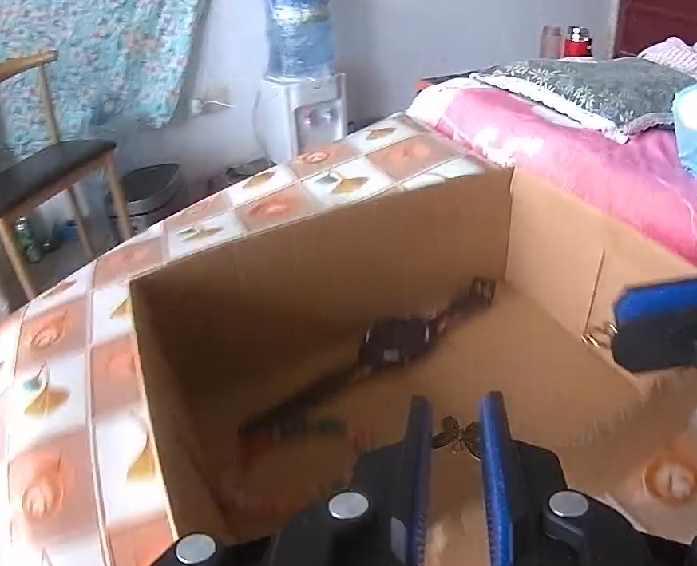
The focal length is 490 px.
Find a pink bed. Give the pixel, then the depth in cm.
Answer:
(608,171), 51.7 cm

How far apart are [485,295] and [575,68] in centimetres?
58.1

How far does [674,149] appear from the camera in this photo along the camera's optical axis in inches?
22.88

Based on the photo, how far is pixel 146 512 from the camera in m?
0.27

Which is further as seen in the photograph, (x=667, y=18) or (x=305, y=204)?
(x=667, y=18)

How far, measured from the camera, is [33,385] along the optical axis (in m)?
0.37

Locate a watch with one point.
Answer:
[403,339]

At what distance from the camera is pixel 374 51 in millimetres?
1918

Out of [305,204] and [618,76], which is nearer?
[305,204]

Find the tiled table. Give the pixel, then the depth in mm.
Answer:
(49, 436), 322 mm

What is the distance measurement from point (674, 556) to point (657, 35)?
304.1 cm

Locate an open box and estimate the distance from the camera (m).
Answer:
(321, 268), 0.340 m

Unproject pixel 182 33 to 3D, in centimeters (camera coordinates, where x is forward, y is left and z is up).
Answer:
(152.9, 63.0, 87.4)

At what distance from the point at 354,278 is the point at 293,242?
2.21 inches

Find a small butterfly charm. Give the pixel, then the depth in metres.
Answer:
[457,436], 0.287 metres

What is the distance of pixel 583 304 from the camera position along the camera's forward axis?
335 millimetres

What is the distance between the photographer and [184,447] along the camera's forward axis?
237mm

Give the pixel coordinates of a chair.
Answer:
[24, 171]

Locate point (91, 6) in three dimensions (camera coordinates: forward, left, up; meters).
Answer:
(1.328, 0.933, 0.923)

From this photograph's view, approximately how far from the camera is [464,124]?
702 mm

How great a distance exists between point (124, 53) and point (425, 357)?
1.66m

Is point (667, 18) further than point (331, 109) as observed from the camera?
Yes

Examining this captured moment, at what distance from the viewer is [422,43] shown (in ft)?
6.53
